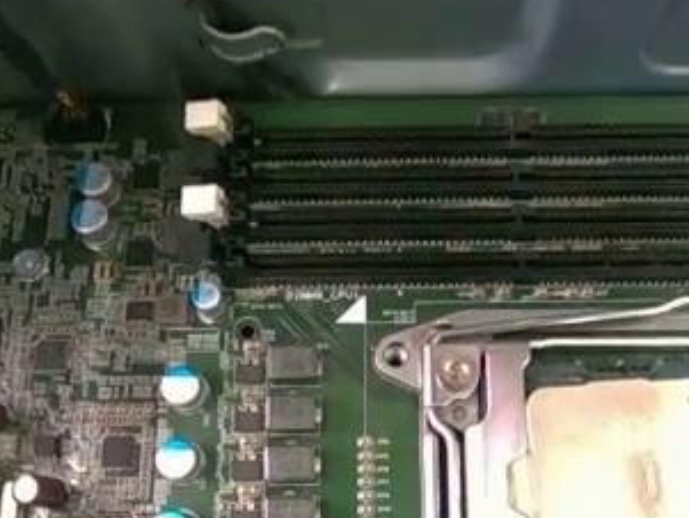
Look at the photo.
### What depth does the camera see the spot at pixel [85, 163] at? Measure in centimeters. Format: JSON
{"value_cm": 20.5}

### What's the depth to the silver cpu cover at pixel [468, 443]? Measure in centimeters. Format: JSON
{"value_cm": 18.3}

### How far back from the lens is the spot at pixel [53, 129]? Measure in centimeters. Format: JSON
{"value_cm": 21.6}

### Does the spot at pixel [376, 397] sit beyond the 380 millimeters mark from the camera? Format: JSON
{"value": false}

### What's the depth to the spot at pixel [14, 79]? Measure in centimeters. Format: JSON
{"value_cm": 20.7}

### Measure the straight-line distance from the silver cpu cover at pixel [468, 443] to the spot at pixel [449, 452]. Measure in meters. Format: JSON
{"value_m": 0.004}

